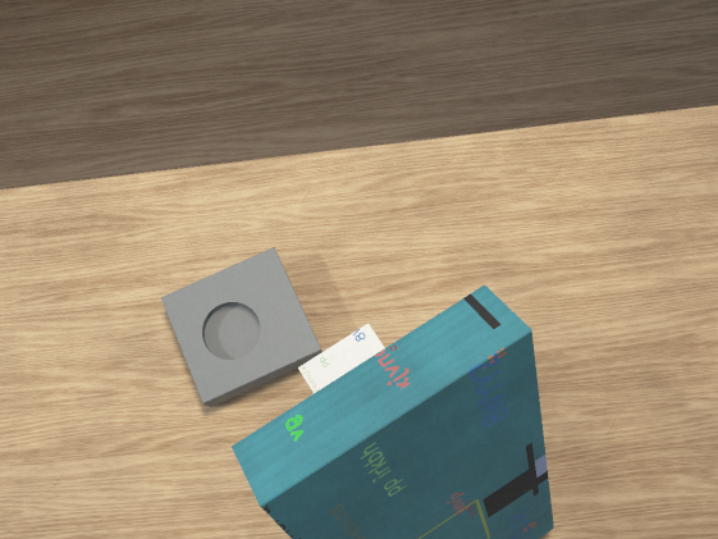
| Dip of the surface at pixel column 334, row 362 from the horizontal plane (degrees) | 0 |
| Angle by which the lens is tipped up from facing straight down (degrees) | 18 |
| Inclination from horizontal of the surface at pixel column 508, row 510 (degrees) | 62 |
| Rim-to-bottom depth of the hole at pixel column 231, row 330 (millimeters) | 8 |
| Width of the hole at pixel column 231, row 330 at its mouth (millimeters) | 42 |
